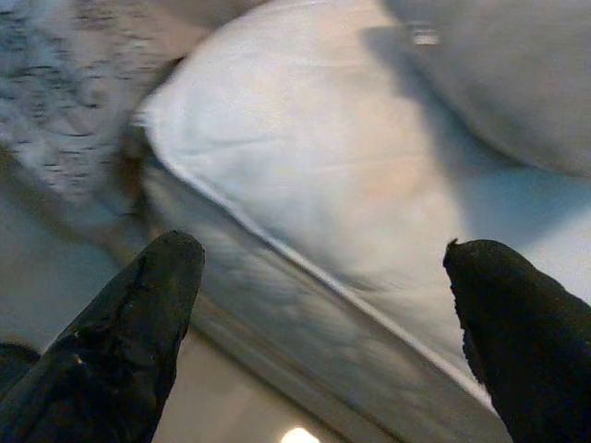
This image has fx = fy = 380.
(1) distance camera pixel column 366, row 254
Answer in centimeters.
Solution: approximately 30.1 cm
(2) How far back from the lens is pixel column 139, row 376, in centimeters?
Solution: approximately 6.2 cm
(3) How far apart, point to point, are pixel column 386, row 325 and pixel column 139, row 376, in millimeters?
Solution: approximately 278 mm
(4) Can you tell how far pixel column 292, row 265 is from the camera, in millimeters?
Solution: approximately 350 mm
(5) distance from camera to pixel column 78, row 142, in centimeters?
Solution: approximately 29.5 cm
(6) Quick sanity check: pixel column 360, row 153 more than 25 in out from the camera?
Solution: no
